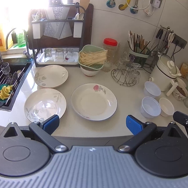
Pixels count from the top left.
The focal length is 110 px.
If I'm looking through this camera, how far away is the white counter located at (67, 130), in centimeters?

38.8 centimeters

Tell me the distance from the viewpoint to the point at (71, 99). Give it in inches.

17.5 inches

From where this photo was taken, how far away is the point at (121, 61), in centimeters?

61.3 centimeters

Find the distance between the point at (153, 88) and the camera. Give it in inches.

23.9 inches

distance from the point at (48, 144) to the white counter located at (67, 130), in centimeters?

35.0 centimeters

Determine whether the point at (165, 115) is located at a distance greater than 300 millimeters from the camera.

Yes

